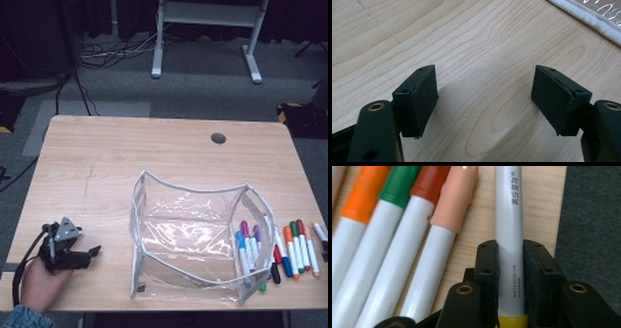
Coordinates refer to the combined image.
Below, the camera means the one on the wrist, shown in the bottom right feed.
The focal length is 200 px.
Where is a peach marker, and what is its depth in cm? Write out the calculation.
Pixel: (451, 204)
Endpoints: (428, 233), (452, 242)
Size in the image = √((452 - 428)² + (242 - 233)²) = 26 px
Physical size ≈ 1.4 cm
Depth = focal length · physical size / size in the image = 200 · 1.4 / 26 = 10.8 cm
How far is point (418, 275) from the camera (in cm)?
10.9
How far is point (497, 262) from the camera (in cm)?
8.1
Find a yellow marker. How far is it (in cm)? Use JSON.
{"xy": [508, 218], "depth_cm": 9.0}
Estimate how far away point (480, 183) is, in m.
0.130
